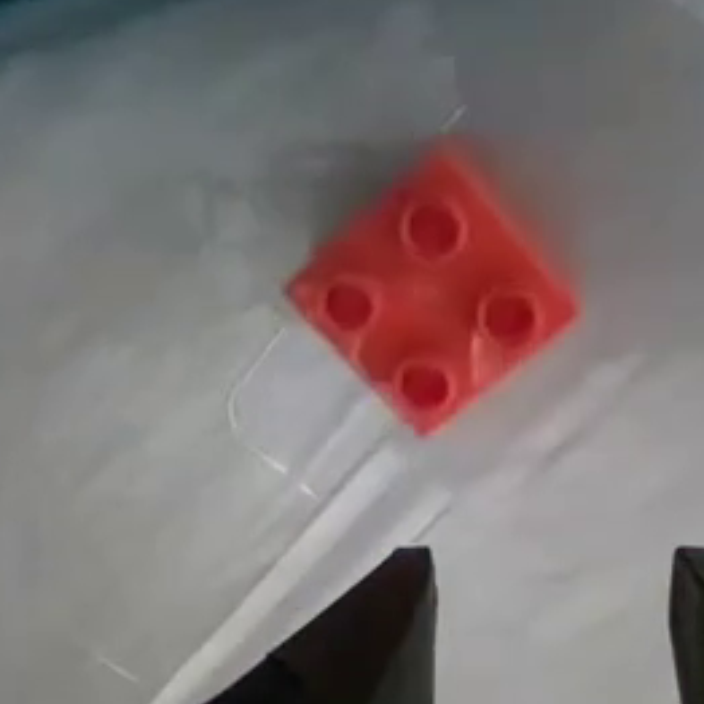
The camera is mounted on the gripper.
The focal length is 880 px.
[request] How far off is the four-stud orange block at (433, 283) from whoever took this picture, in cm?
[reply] About 13.0 centimeters
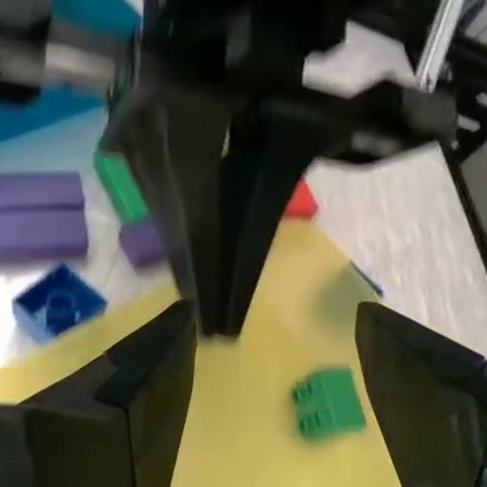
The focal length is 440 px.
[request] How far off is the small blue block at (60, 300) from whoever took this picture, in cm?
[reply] About 21.4 centimeters
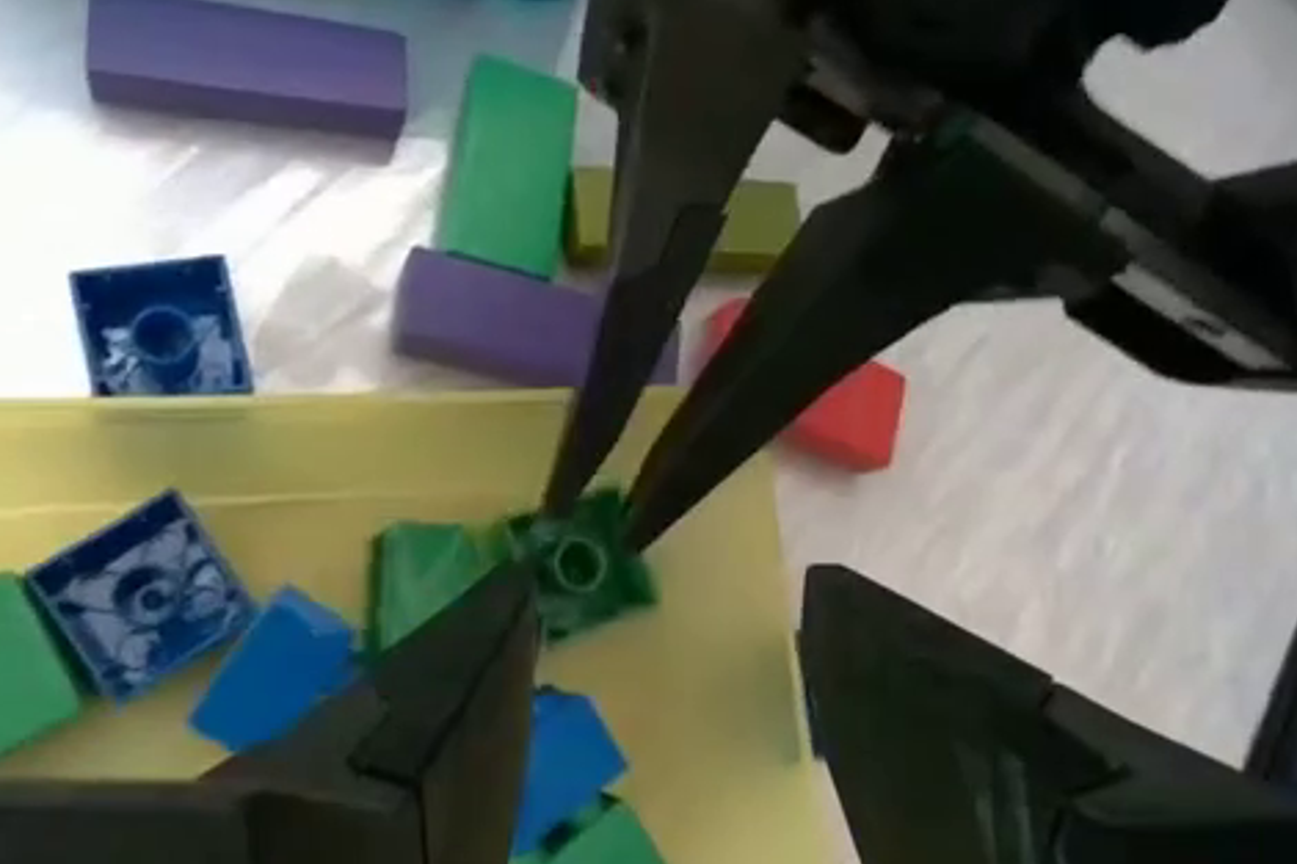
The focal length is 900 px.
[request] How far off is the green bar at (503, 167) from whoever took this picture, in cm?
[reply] About 23.7 centimeters
